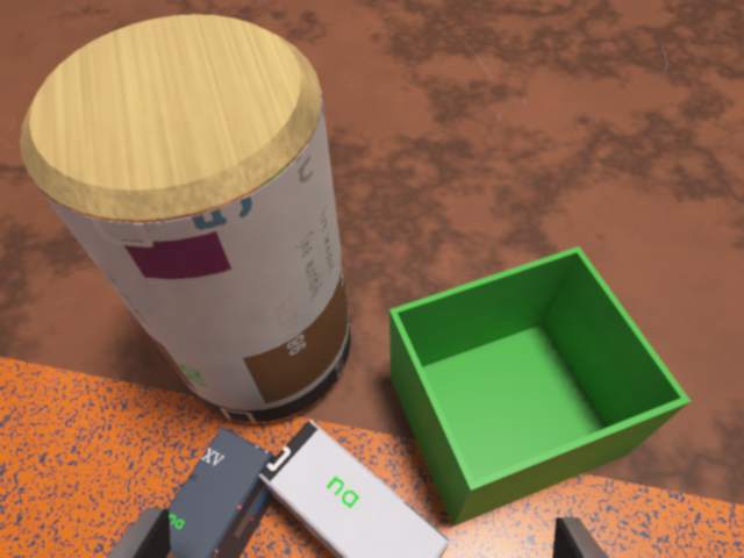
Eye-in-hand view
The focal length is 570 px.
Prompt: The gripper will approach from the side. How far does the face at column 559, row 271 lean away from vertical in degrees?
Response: About 0 deg

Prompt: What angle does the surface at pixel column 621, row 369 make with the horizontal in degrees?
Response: About 90 deg

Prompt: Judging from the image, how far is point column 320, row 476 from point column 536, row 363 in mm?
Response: About 96 mm

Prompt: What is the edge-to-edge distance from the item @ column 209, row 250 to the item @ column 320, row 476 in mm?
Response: About 14 mm

